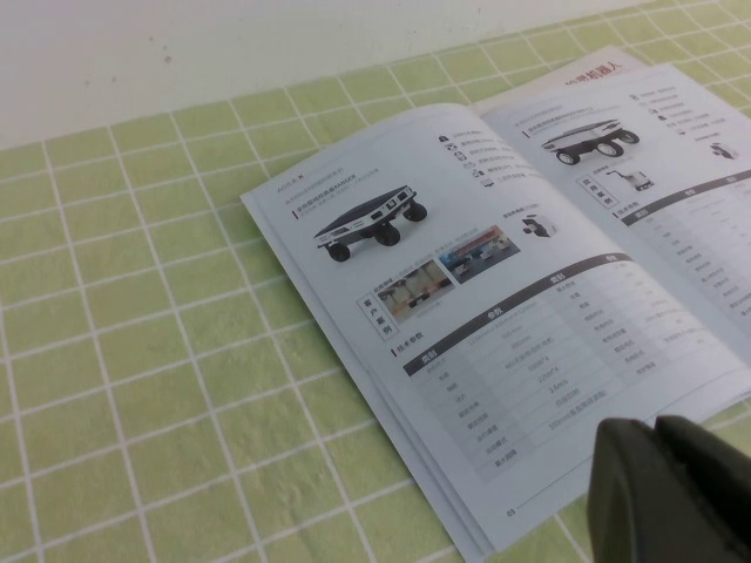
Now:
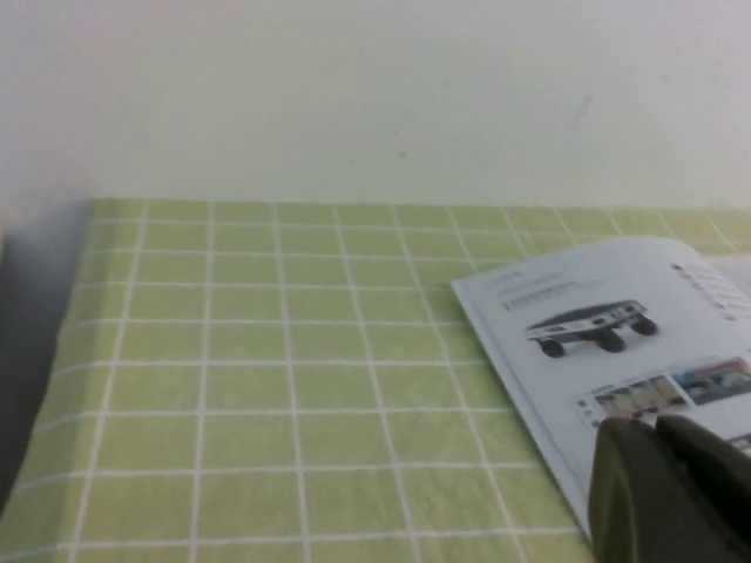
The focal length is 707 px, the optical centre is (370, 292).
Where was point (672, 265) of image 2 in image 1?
[439, 137]
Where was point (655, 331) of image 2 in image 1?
[424, 215]
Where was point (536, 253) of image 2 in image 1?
[323, 136]
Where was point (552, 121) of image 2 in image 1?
out of view
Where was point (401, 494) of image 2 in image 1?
[220, 437]
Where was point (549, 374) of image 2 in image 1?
[339, 279]
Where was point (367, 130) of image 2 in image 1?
[115, 47]
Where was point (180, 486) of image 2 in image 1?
[13, 498]
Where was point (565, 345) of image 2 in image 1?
[349, 246]
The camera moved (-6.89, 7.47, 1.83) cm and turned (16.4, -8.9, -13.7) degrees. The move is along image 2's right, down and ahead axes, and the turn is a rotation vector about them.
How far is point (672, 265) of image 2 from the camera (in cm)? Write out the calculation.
Match in image 1: (439, 137)
Lens distortion: small
With the camera's turn undone = (439, 137) rotated by (-16.4, 8.9, 13.7) degrees = (561, 373)
Parallax in x = 561 − 672 = -111 px
Pixels from centre = 561 − 370 = 191 px
Depth = (focal length × move right − pixels from centre × move ahead) ÷ parallax = (707 × (-6.89) − 191 × 1.83) ÷ (-111) = (-4871.23 − 349.53) ÷ (-111) = -5220.76 ÷ (-111) = 47.0 cm
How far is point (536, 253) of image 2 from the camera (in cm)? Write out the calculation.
Match in image 1: (323, 136)
Lens distortion: small
With the camera's turn undone = (323, 136) rotated by (-16.4, 8.9, 13.7) degrees = (446, 346)
Parallax in y = 346 − 253 = 93 px
Pixels from centre = 346 − 292 = 54 px
Depth = (focal length × move down − pixels from centre × move ahead) ÷ parallax = (707 × 7.47 − 54 × 1.83) ÷ 93 = (5281.29 − 98.82) ÷ 93 = 5182.47 ÷ 93 = 55.7 cm
